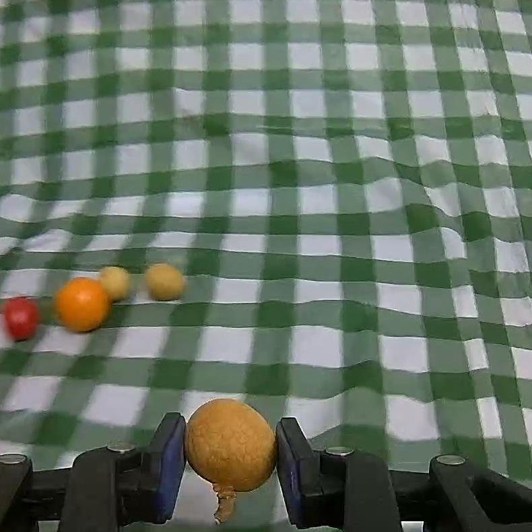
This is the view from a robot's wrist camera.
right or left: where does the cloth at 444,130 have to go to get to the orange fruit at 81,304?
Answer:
left
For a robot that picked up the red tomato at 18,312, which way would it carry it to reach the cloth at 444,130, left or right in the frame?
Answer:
right
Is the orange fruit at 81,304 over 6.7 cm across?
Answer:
nope
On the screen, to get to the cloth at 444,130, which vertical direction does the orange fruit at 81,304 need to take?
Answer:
up
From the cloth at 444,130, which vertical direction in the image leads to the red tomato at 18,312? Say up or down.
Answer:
down
